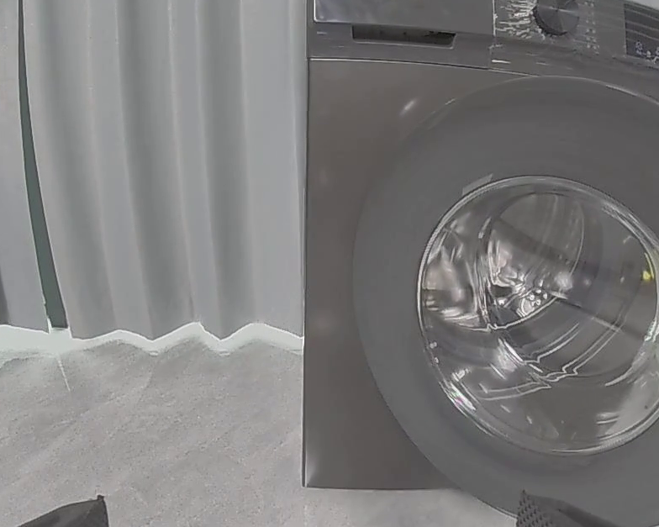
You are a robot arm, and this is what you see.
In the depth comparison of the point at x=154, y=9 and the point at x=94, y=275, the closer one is the point at x=154, y=9.
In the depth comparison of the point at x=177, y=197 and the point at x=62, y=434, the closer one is the point at x=62, y=434.
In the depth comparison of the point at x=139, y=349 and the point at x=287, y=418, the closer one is the point at x=287, y=418.
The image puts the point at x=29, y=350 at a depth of 1113mm.
